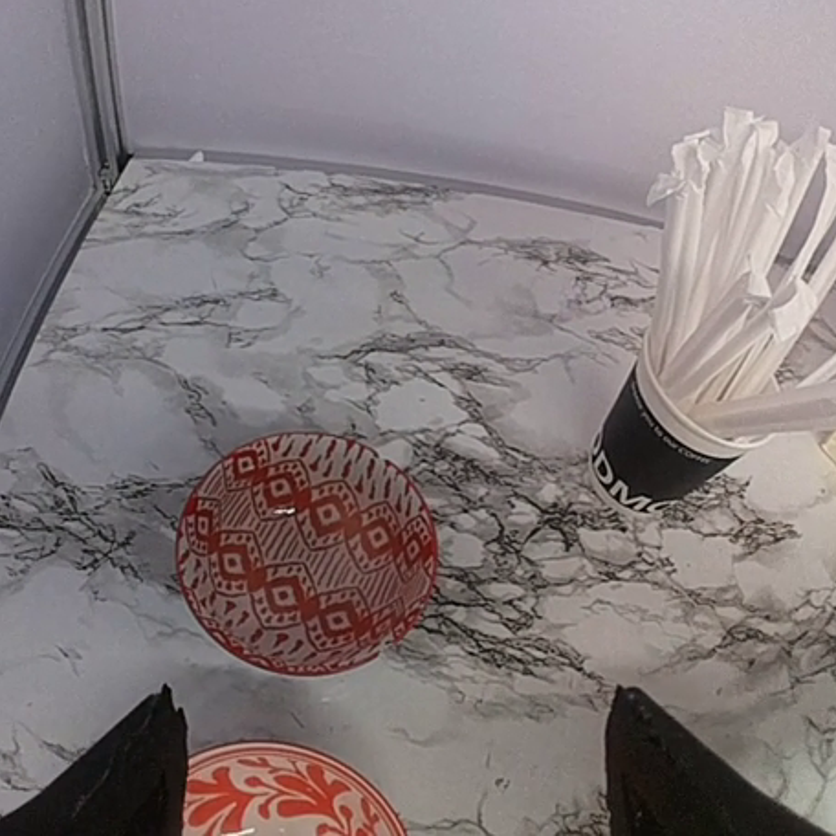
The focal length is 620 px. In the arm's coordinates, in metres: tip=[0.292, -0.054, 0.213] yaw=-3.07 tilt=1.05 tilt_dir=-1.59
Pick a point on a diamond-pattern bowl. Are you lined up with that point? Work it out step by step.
Diamond-pattern bowl: pixel (307, 550)
Spot straight below the gripper: (338, 762)
Gap right in the image ≈ -0.016 m
Gap up in the image ≈ 0.110 m
Image right, in the arm's axes = (cos(yaw), sin(yaw)) = (cos(-3.07), sin(-3.07)) = (-0.997, -0.072)
Image up, in the arm's axes = (-sin(yaw), cos(yaw)) = (0.072, -0.997)
Move = gap right × image right + gap up × image up = -0.016 × (-0.997, -0.072) + 0.110 × (0.072, -0.997) = (0.024, -0.109) m
Target = tip + move = (0.292, -0.054) + (0.024, -0.109) = (0.316, -0.163) m
Length of the move = √(0.024² + (-0.109)²) = 0.112 m
Lined up (within 0.02 m)? 0.112 ≥ 0.02, so no
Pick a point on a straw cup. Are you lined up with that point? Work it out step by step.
Straw cup: pixel (670, 457)
Spot straight below the gripper: (338, 762)
Gap right in the image ≈ 0.164 m
Gap up in the image ≈ 0.140 m
Image right, in the arm's axes = (cos(yaw), sin(yaw)) = (cos(-3.07), sin(-3.07)) = (-0.997, -0.072)
Image up, in the arm's axes = (-sin(yaw), cos(yaw)) = (0.072, -0.997)
Move = gap right × image right + gap up × image up = 0.164 × (-0.997, -0.072) + 0.140 × (0.072, -0.997) = (-0.153, -0.151) m
Target = tip + move = (0.292, -0.054) + (-0.153, -0.151) = (0.139, -0.205) m
Length of the move = √((-0.153)² + (-0.151)²) = 0.215 m
Lined up (within 0.02 m)? 0.215 ≥ 0.02, so no
